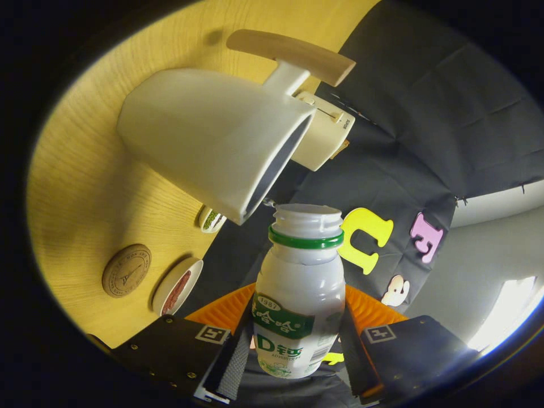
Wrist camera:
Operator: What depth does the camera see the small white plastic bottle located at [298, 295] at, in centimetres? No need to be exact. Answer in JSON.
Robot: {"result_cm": 8}
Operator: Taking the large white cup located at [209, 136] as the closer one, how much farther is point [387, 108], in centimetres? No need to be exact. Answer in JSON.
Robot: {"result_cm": 63}
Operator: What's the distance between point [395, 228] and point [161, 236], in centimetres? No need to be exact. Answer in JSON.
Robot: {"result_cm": 100}
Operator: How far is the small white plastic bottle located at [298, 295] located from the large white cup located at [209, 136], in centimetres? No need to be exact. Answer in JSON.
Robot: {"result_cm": 9}
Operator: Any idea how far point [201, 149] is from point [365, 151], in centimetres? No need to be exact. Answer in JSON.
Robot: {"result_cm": 96}
